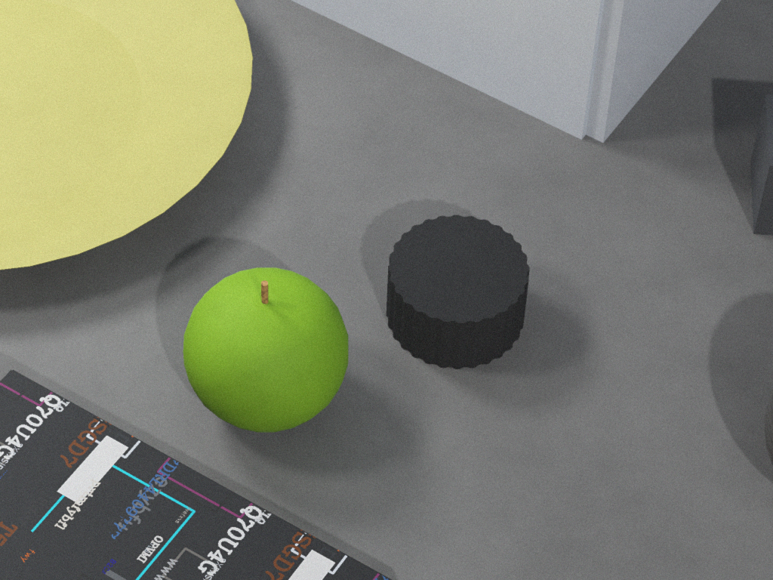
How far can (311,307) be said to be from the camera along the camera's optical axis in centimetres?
79.7

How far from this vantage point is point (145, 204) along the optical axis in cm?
87.1

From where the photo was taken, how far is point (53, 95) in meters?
0.927

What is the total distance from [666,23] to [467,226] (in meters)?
0.140

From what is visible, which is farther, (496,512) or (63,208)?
(63,208)

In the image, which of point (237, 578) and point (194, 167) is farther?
point (194, 167)

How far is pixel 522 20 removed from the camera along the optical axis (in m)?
0.898

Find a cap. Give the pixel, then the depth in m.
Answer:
(457, 291), 0.835 m

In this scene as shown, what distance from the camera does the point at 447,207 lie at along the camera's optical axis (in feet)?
2.950

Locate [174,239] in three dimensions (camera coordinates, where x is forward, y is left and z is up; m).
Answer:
(0.884, 0.084, 0.020)

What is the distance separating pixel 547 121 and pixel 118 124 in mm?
178

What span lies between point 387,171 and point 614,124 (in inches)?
3.83

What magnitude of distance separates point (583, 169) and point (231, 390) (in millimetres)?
202

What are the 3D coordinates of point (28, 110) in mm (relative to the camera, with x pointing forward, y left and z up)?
(922, 148, 74)

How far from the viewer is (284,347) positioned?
0.787 m

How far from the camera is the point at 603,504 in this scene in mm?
809

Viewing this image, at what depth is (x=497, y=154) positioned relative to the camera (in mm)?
918

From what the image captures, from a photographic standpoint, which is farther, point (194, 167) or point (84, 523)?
point (194, 167)
